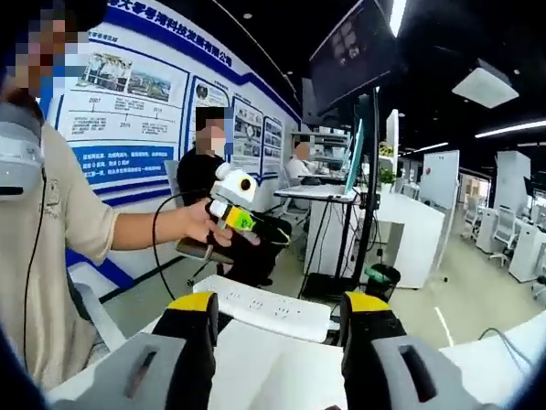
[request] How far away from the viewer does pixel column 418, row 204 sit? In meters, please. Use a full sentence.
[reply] Pixel column 418, row 204 appears at a camera distance of 1.518 meters.
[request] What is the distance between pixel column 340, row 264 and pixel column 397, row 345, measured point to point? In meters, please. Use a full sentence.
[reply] The direct distance between pixel column 340, row 264 and pixel column 397, row 345 works out to 1.343 meters.
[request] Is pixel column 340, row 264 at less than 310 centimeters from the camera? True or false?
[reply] True
